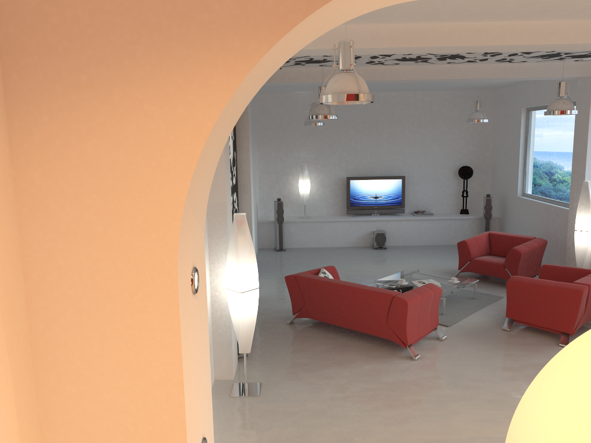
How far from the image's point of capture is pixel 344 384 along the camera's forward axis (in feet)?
17.0

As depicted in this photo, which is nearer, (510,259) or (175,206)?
(175,206)

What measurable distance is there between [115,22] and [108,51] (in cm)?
9

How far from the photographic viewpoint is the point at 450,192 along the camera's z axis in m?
12.2

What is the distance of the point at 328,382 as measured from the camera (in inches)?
206

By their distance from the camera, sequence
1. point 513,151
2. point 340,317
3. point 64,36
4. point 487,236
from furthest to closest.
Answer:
point 513,151 → point 487,236 → point 340,317 → point 64,36

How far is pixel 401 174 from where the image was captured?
1209cm

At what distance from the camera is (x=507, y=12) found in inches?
172

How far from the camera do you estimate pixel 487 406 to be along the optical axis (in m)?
4.71

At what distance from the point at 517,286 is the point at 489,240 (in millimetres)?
2911

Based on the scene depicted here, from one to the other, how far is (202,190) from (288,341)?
468 centimetres

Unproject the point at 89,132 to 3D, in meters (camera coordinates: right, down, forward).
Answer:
(-0.64, -0.27, 1.59)

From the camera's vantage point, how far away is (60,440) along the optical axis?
1751 millimetres

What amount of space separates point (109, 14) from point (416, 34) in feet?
12.6

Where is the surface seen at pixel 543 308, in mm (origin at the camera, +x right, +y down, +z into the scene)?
(3015, 1056, 6224)

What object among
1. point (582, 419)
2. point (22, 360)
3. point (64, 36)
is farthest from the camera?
point (582, 419)

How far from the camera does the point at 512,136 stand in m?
10.9

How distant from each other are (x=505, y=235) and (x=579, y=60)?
3078 millimetres

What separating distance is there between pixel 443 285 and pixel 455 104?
5824mm

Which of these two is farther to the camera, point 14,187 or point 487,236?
point 487,236

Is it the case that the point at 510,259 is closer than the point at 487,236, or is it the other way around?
the point at 510,259

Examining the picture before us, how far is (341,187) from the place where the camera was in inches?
478

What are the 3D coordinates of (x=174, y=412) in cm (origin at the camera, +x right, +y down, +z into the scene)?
(-41, 65, 174)
